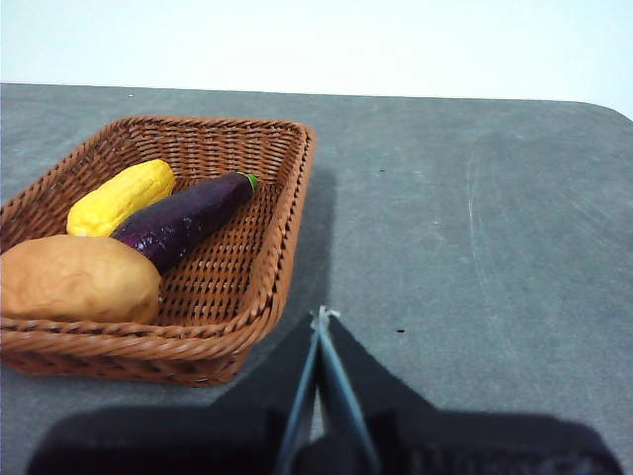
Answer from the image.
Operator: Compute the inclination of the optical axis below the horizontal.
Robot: ~34 degrees
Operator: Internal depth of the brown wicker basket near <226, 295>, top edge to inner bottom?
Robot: ~5.5 centimetres
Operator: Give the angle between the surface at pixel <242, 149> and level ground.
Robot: ~74 degrees
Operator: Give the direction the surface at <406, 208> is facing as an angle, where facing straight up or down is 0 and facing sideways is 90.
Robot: ~0 degrees
